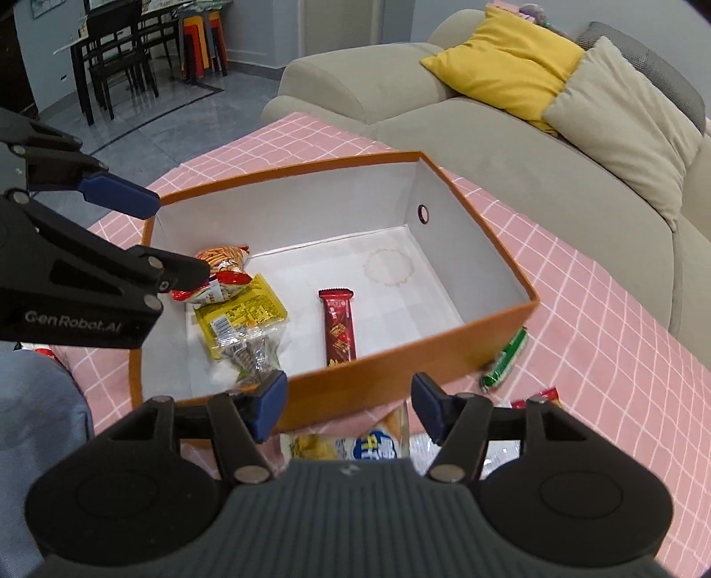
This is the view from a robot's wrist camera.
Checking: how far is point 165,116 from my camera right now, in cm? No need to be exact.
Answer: Around 156 centimeters.
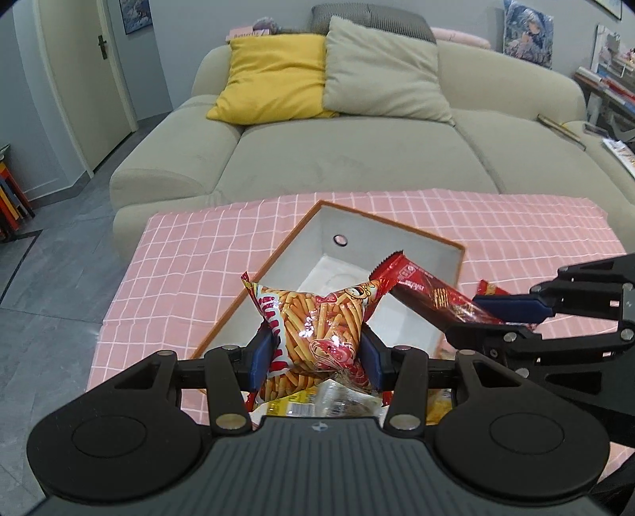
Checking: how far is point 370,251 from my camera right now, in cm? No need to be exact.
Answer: Around 44 centimeters.
